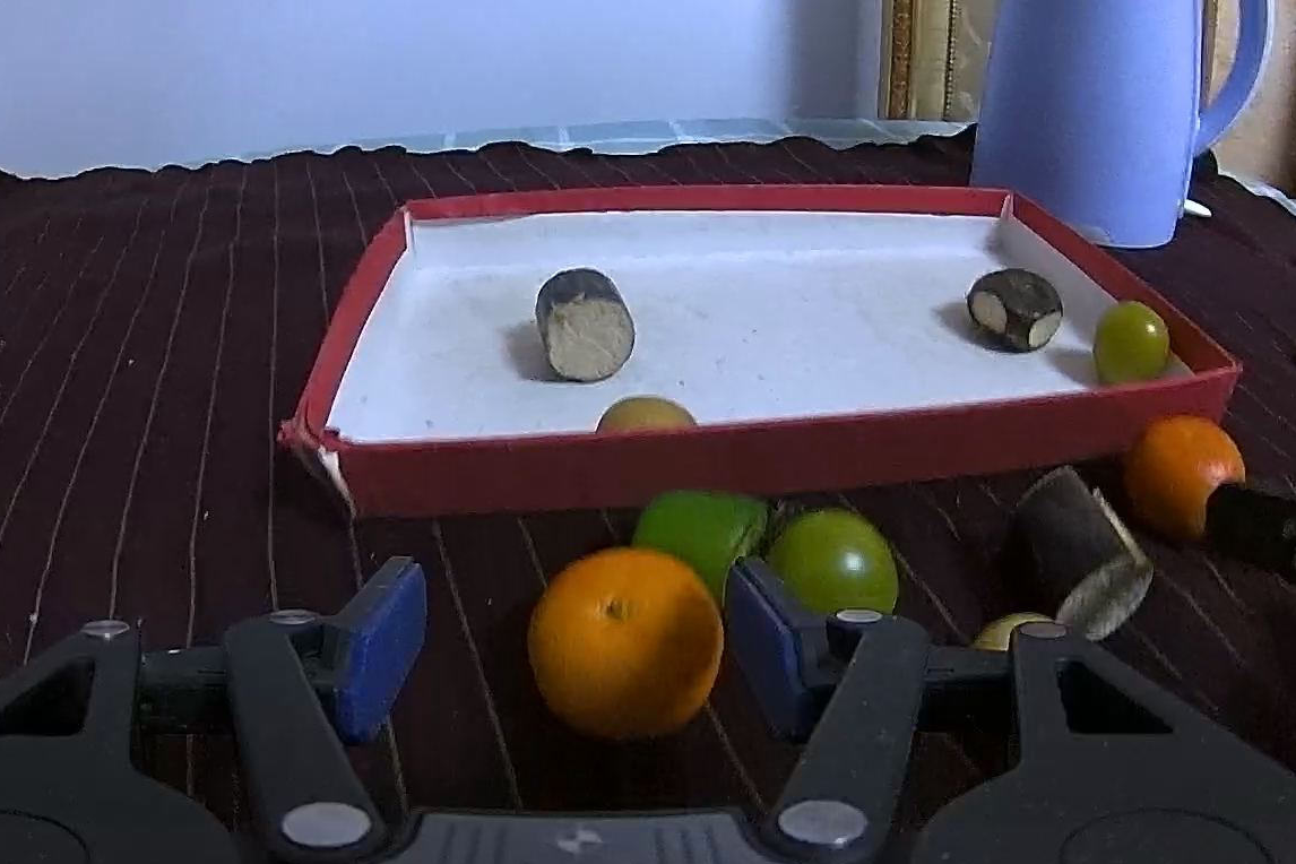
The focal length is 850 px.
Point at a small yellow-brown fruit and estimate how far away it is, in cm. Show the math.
Location: (644, 416)
Opposite edges: (601, 416), (689, 411)
Span in pixels = √((689 - 601)² + (416 - 411)²) = 88 px
Real span ≈ 2.6 cm
Depth = focal length × real span / span in pixels = 850 × 2.6 / 88 = 25.1 cm
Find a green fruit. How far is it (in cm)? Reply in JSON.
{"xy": [1129, 343], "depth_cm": 27.8}
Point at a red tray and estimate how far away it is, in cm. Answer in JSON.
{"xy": [766, 465], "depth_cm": 23.7}
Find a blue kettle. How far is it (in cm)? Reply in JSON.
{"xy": [1099, 53], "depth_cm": 40.0}
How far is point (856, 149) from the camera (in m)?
0.58
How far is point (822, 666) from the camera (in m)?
0.10
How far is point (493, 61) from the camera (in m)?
0.88
